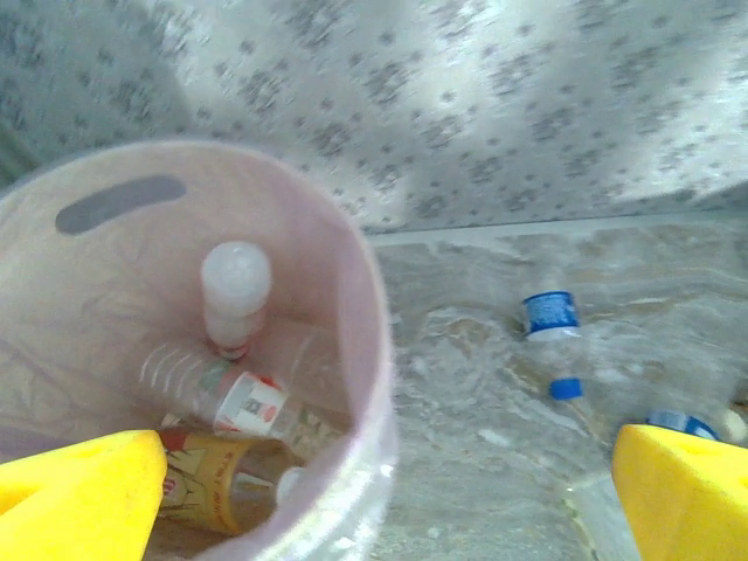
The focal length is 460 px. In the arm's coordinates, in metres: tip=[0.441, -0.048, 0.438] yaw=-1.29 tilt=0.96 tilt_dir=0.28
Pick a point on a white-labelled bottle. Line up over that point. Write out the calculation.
White-labelled bottle: pixel (208, 390)
Spot straight below the gripper: (388, 506)
Error right in the image ~ -0.157 m
Error up in the image ~ 0.099 m
Image right, in the arm's axes = (cos(yaw), sin(yaw)) = (cos(-1.29), sin(-1.29)) = (0.277, -0.961)
Image up, in the arm's axes = (-sin(yaw), cos(yaw)) = (0.961, 0.277)
Move = error right * image right + error up * image up = -0.157 * (0.277, -0.961) + 0.099 * (0.961, 0.277) = (0.052, 0.178) m
Goal = tip + move = (0.441, -0.048) + (0.052, 0.178) = (0.493, 0.130) m
Length of the move = sqrt(0.052**2 + 0.178**2) = 0.185 m
Lined up before the move (within 0.02 m)? 0.185 >= 0.02, so no
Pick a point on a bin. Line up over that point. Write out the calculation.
Bin: pixel (108, 233)
Spot straight below the gripper: (388, 506)
Error right in the image ~ -0.207 m
Error up in the image ~ 0.182 m
Image right, in the arm's axes = (cos(yaw), sin(yaw)) = (cos(-1.29), sin(-1.29)) = (0.277, -0.961)
Image up, in the arm's axes = (-sin(yaw), cos(yaw)) = (0.961, 0.277)
Move = error right * image right + error up * image up = -0.207 * (0.277, -0.961) + 0.182 * (0.961, 0.277) = (0.118, 0.249) m
Goal = tip + move = (0.441, -0.048) + (0.118, 0.249) = (0.559, 0.201) m
Length of the move = sqrt(0.118**2 + 0.249**2) = 0.276 m
Lined up before the move (within 0.02 m)? 0.276 >= 0.02, so no
